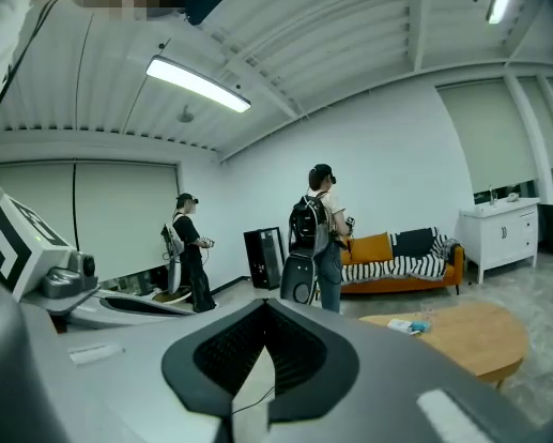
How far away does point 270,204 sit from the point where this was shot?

~2.90 m.

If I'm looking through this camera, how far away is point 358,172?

~2.09 m.

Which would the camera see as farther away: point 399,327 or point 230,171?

Point 230,171.

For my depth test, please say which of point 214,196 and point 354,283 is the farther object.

Point 214,196.

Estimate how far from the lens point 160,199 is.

~2.39 m.

